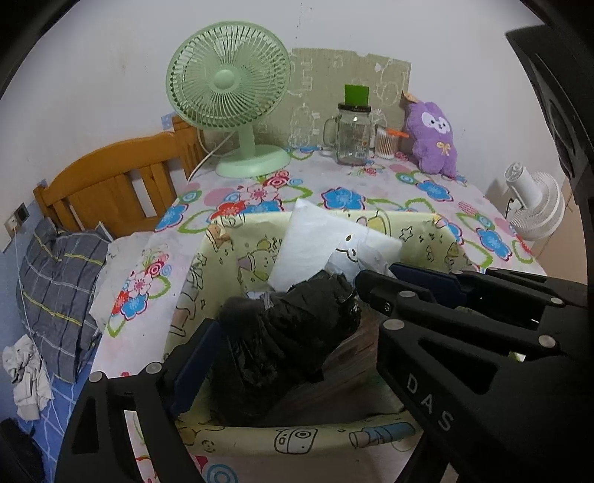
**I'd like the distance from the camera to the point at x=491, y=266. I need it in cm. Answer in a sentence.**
Relative to the camera, the point at x=491, y=266 sits at a depth of 25.9 centimeters.

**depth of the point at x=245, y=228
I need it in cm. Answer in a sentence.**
Looking through the camera, the point at x=245, y=228 is about 17.5 centimeters away.

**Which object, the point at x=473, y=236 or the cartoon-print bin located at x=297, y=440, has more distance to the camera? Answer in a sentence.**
Given the point at x=473, y=236 and the cartoon-print bin located at x=297, y=440, the farther one from the lens is the point at x=473, y=236.

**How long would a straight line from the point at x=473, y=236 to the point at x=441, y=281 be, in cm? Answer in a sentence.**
The vector from the point at x=473, y=236 to the point at x=441, y=281 has a length of 30.7 centimeters.

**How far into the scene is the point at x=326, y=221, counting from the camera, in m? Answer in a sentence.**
Along the camera's viewing axis, the point at x=326, y=221 is 0.157 meters out.

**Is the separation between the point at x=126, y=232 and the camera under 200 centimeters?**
Yes

